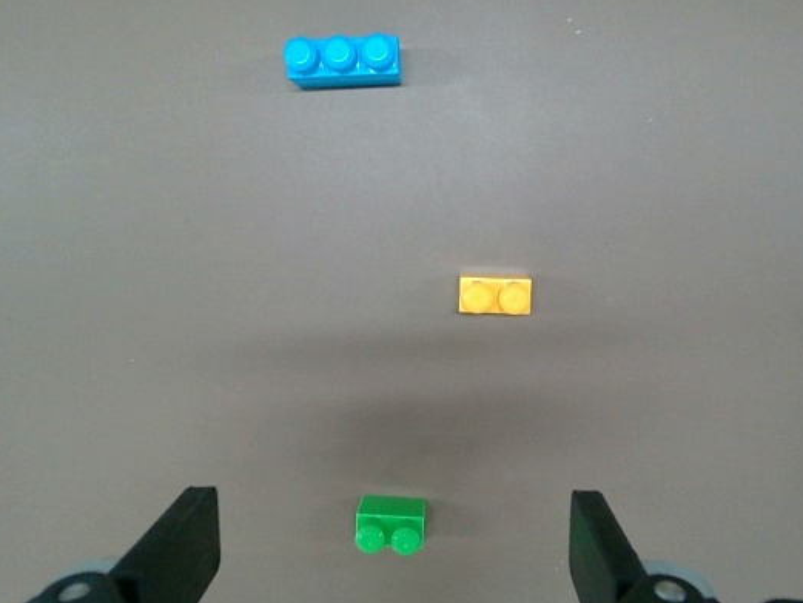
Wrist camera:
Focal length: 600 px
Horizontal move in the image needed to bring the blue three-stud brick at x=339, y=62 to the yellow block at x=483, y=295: right.
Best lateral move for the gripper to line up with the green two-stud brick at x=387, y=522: left.
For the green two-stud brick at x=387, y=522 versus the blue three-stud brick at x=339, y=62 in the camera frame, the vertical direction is down.
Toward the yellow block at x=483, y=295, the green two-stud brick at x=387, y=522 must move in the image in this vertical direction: up.
